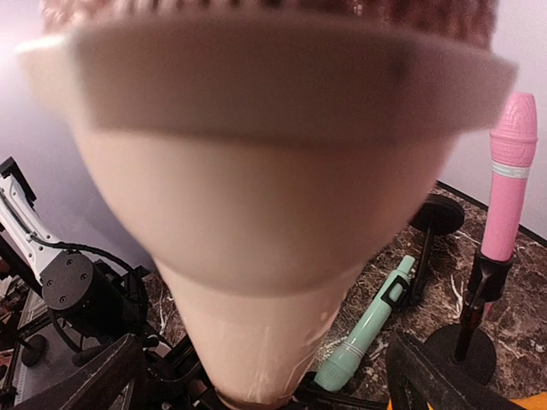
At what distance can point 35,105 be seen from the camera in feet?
1.570

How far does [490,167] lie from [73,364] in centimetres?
99.9

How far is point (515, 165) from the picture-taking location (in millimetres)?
174

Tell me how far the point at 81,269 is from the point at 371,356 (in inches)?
14.91

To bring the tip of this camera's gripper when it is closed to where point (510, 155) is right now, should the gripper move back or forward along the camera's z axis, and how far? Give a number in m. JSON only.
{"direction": "forward", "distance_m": 0.081}

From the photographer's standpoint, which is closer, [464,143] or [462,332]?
[462,332]

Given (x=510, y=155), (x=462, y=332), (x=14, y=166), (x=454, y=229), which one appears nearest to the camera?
(x=510, y=155)

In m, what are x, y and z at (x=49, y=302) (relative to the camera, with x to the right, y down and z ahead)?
(-0.176, 0.079, 0.186)

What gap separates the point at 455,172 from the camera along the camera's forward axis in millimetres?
538

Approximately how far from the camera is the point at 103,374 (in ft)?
0.220

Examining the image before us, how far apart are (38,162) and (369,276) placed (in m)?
0.743

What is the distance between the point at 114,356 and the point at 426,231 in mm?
482

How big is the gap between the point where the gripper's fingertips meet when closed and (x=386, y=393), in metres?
0.335

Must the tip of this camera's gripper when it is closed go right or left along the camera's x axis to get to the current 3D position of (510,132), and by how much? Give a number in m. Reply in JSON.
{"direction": "right", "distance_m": 0.190}

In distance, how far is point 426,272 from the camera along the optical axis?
43.2 centimetres

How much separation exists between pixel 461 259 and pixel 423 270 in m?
0.087

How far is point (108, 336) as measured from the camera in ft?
0.751

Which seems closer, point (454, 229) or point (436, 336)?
point (436, 336)

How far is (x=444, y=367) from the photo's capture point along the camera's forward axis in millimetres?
64

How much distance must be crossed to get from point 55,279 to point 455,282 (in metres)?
0.524

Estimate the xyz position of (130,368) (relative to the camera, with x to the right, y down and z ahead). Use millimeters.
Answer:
(-47, 56, 83)

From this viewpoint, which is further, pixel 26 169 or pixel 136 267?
pixel 136 267

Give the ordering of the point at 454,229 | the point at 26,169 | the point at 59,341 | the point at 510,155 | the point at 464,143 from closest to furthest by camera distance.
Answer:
the point at 510,155 → the point at 454,229 → the point at 464,143 → the point at 26,169 → the point at 59,341

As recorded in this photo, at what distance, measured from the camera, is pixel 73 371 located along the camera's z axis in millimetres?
506

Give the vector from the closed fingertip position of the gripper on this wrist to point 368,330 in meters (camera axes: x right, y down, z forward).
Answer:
(0.140, 0.118, 0.265)

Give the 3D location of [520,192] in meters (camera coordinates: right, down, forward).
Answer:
(0.215, -0.011, 0.182)

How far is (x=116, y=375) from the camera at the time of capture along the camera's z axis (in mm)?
74
